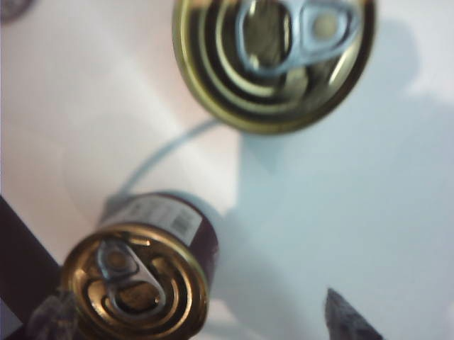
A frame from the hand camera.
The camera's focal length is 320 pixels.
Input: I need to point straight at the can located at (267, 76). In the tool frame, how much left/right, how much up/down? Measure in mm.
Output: 19 mm to the right / 56 mm up.
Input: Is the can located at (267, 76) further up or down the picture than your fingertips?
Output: Up.
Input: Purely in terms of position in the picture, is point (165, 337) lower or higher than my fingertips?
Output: Lower.
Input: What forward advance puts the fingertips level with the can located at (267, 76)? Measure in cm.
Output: 3.2 cm.
